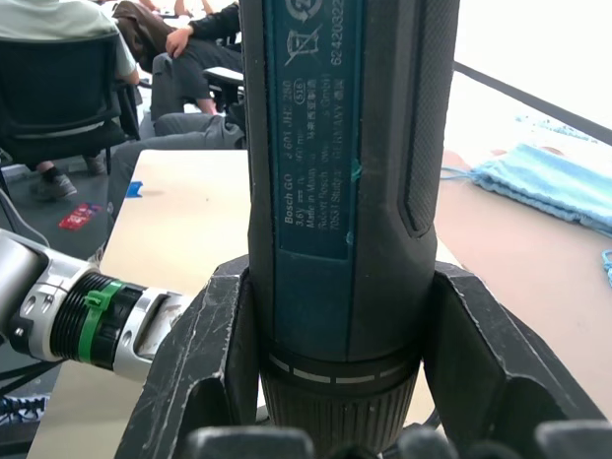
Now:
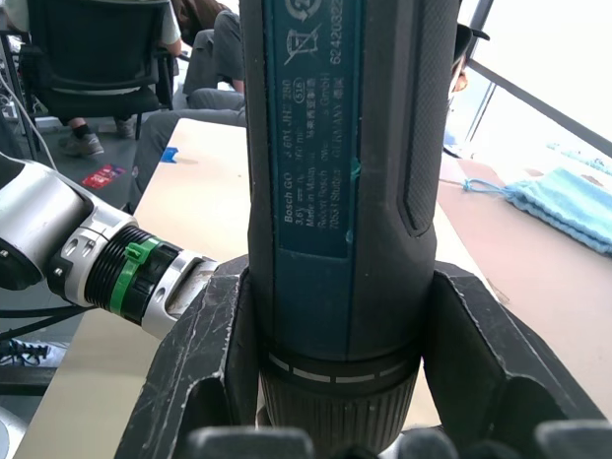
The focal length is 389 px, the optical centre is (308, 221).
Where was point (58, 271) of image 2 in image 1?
[19, 331]
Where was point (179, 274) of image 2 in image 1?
[145, 314]
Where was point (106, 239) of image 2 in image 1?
[65, 291]
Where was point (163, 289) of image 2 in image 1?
[129, 332]
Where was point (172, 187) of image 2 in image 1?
[140, 222]
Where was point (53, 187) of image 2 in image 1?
[3, 247]
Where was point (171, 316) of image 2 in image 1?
[142, 357]
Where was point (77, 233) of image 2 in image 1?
[34, 290]
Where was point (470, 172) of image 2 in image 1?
hidden
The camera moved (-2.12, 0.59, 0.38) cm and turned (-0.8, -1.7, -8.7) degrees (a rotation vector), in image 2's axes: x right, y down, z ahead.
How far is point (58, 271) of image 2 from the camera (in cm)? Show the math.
In image 1: (19, 331)
Lens distortion: small
Without the rotation = (19, 331) rotated by (0.8, 1.7, 8.7) degrees = (25, 280)
Shift in x = 25 − 58 = -33 px
Pixels from centre = 25 − 308 = -283 px
Depth = (focal length × move right − pixels from centre × move ahead) ÷ shift = (389 × (-2.12) − (-283) × 0.38) ÷ (-33) = (-824.68 − (-107.54)) ÷ (-33) = -717.14 ÷ (-33) = 21.7 cm
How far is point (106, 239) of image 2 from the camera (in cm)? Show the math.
In image 1: (65, 291)
Lens distortion: small
Without the rotation = (65, 291) rotated by (0.8, 1.7, 8.7) degrees = (74, 248)
Shift in x = 74 − 106 = -32 px
Pixels from centre = 74 − 308 = -234 px
Depth = (focal length × move right − pixels from centre × move ahead) ÷ shift = (389 × (-2.12) − (-234) × 0.38) ÷ (-32) = (-824.68 − (-88.92)) ÷ (-32) = -735.76 ÷ (-32) = 23.0 cm
